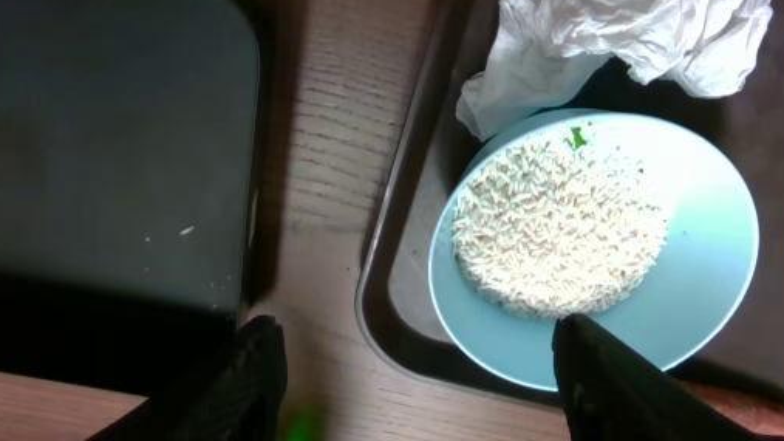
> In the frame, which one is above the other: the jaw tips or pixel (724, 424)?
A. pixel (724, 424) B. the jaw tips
B.
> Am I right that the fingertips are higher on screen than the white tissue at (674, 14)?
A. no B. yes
A.
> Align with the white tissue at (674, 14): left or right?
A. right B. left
A.
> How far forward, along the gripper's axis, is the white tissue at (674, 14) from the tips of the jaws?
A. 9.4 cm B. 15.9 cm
A.
